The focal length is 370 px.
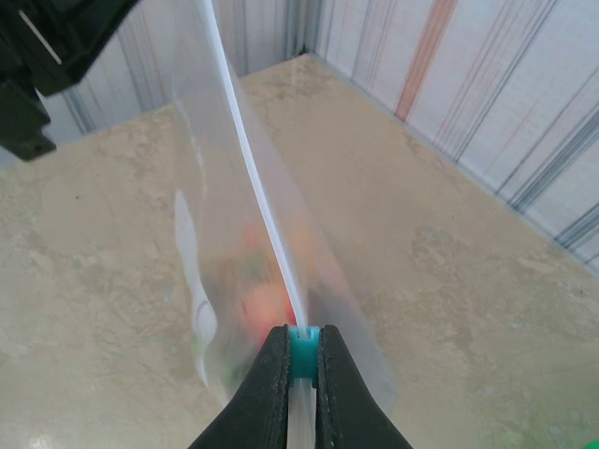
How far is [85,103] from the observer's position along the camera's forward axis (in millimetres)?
636

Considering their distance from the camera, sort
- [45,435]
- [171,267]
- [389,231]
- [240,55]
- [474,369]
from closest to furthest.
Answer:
[45,435], [474,369], [171,267], [389,231], [240,55]

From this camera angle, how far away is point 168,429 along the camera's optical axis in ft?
1.220

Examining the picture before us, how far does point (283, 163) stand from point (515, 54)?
0.361 m

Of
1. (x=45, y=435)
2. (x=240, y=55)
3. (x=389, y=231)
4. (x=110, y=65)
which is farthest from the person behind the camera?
(x=240, y=55)

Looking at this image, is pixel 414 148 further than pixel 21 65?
Yes

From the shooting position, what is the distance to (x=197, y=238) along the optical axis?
0.491 meters

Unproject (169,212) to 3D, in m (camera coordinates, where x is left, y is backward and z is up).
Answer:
(0.182, -0.525, 0.013)

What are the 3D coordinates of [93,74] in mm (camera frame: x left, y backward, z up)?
(341, -611, 247)

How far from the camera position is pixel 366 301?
0.468m

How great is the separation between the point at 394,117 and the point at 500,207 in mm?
250

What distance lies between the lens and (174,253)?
48.7 cm

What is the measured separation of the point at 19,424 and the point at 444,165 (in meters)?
0.657

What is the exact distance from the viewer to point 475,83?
1.839 feet

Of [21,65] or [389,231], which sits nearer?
[21,65]

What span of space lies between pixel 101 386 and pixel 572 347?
21.79 inches

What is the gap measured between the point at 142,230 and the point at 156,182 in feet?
0.285

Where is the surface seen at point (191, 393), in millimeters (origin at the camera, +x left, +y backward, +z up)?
(113, -393, -183)

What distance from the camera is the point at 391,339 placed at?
0.443 meters

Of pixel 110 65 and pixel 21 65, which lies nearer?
pixel 21 65

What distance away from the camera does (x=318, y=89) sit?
2.364 feet

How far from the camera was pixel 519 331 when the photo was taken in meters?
0.460

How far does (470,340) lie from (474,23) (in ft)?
1.430
